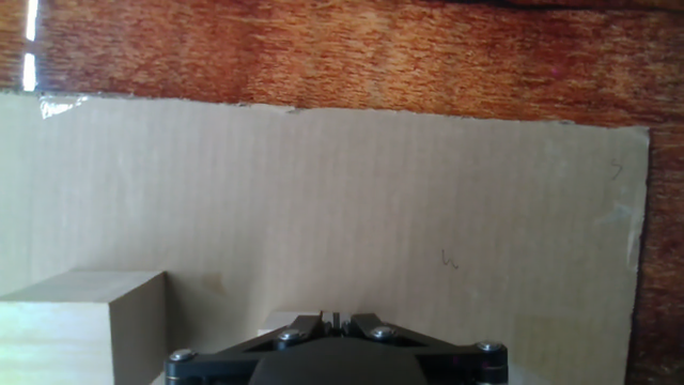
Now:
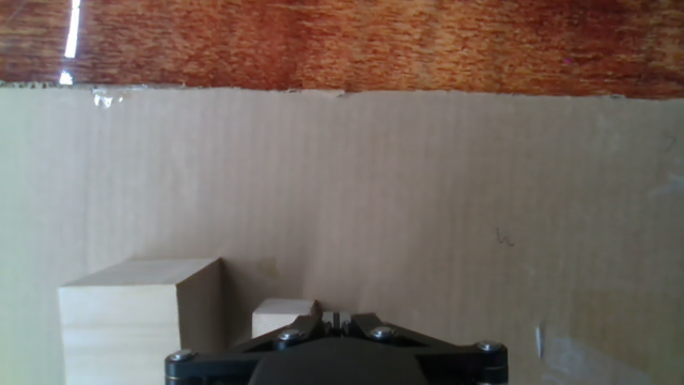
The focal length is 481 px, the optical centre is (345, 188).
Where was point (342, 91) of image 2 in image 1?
[292, 107]
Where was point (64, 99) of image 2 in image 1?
[9, 105]
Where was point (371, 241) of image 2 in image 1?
[317, 259]
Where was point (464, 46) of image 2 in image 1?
[416, 66]
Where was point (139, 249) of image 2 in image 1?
[83, 260]
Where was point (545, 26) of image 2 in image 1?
[497, 48]
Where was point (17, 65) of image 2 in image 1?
out of view
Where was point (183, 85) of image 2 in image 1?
[131, 94]
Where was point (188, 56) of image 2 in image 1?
[138, 65]
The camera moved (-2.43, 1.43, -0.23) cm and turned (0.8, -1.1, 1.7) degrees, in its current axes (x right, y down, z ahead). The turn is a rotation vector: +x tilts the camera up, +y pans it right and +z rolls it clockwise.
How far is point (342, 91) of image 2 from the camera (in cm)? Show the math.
In image 1: (292, 107)
Lens distortion: small
With the camera's turn undone = (292, 107) rotated by (-0.8, 1.1, -1.7) degrees = (299, 116)
Disparity in x = 299 − 342 = -43 px
Pixels from centre = 299 − 345 = -46 px
Depth = (focal length × move right − pixels from centre × move ahead) ÷ disparity = (481 × (-2.43) − (-46) × (-0.23)) ÷ (-43) = (-1168.83 − 10.58) ÷ (-43) = -1179.41 ÷ (-43) = 27.4 cm
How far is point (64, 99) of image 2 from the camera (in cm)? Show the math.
In image 1: (9, 105)
Lens distortion: small
With the camera's turn undone = (9, 105) rotated by (-0.8, 1.1, -1.7) degrees = (21, 123)
Disparity in x = 21 − 64 = -43 px
Pixels from centre = 21 − 345 = -324 px
Depth = (focal length × move right − pixels from centre × move ahead) ÷ disparity = (481 × (-2.43) − (-324) × (-0.23)) ÷ (-43) = (-1168.83 − 74.52) ÷ (-43) = -1243.35 ÷ (-43) = 28.9 cm
